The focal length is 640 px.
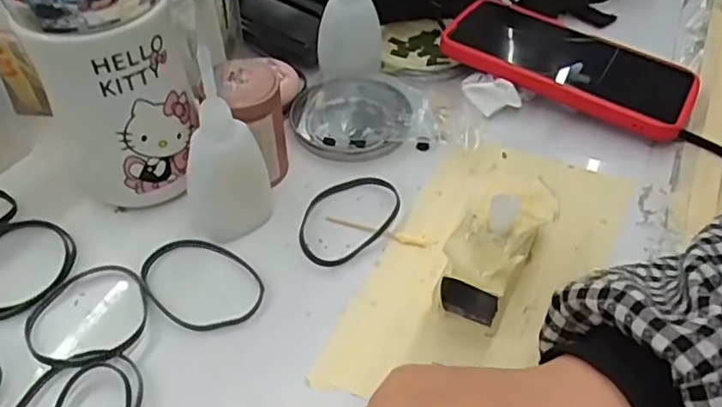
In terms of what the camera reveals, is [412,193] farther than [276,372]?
Yes

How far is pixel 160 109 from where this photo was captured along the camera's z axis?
334 millimetres

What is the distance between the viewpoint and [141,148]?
13.30 inches

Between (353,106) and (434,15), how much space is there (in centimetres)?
11.5

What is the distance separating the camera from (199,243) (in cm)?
34.8

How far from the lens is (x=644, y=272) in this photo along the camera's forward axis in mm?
293

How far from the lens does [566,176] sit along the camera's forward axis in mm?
391

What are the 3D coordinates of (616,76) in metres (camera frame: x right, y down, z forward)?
(0.194, -0.096, 0.484)

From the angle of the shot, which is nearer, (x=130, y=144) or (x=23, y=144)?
(x=130, y=144)

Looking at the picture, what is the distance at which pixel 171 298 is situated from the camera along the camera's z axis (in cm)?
32.4

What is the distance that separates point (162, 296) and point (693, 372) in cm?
24.1

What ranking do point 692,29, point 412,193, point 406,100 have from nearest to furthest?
1. point 412,193
2. point 406,100
3. point 692,29

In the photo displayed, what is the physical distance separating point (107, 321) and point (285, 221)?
10.8 cm

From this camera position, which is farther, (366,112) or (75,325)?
(366,112)

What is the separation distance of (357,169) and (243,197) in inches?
3.01

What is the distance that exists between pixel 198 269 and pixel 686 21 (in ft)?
1.43

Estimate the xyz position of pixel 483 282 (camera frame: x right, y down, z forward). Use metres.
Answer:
(0.056, 0.036, 0.292)

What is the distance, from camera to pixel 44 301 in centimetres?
32.2

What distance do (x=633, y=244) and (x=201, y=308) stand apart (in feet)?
0.77

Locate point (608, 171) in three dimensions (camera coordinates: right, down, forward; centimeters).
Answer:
(15.3, -2.0, 39.4)

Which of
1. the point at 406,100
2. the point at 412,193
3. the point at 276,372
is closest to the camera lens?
the point at 276,372

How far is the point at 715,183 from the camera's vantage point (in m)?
0.38

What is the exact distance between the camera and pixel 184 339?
309 mm
